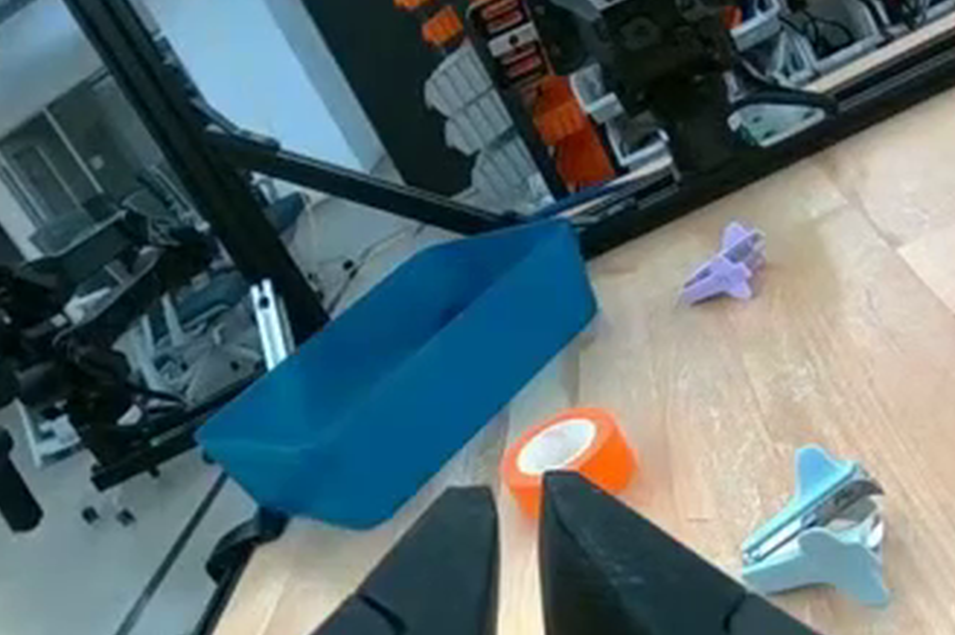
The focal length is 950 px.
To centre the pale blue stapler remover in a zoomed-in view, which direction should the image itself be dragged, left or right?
left
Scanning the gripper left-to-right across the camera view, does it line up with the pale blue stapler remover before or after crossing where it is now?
after
